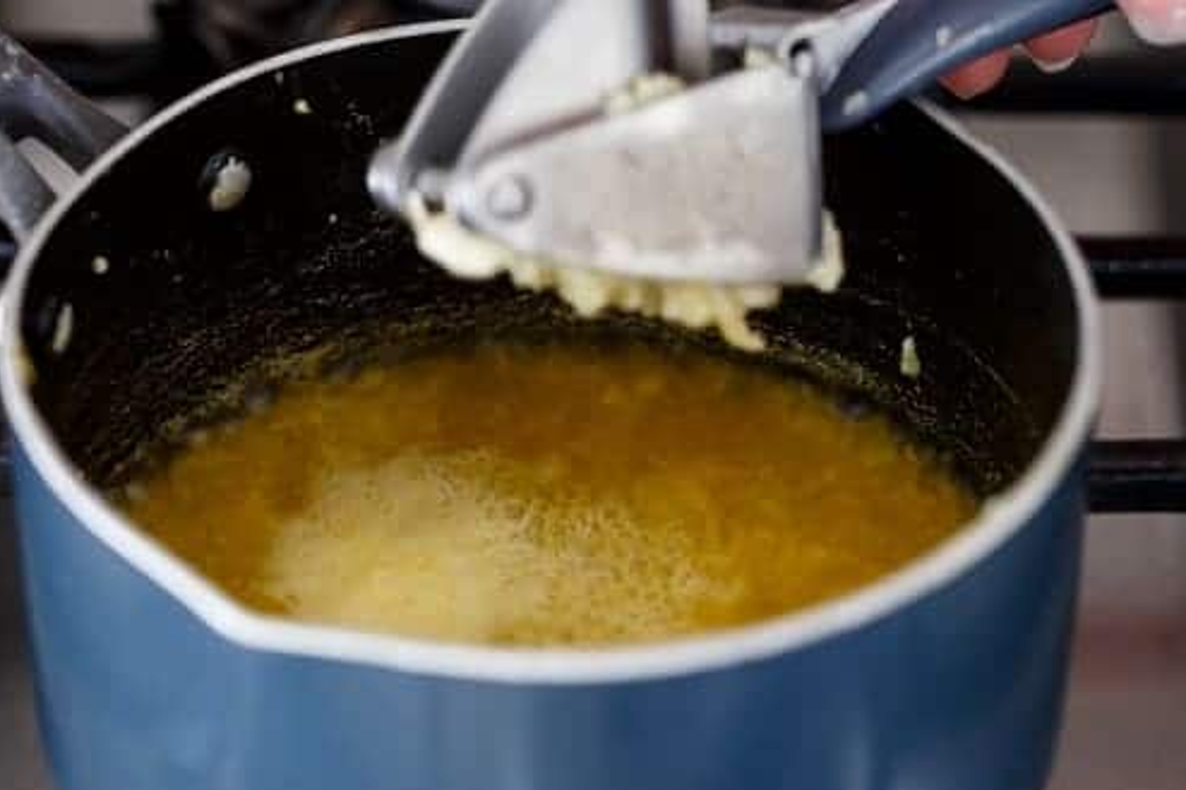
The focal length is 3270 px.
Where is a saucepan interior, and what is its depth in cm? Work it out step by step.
Position in the image: (368, 277)
Edge pixels: (37, 262), (1074, 298)
Size in the image = √((1074 - 37)² + (298 - 262)²) = 1038 px
Physical size ≈ 15.5 cm
Depth = focal length × physical size / size in the image = 3270 × 15.5 / 1038 = 48.8 cm
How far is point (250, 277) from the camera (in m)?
0.51
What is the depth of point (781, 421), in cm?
52.8
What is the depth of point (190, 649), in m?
0.40
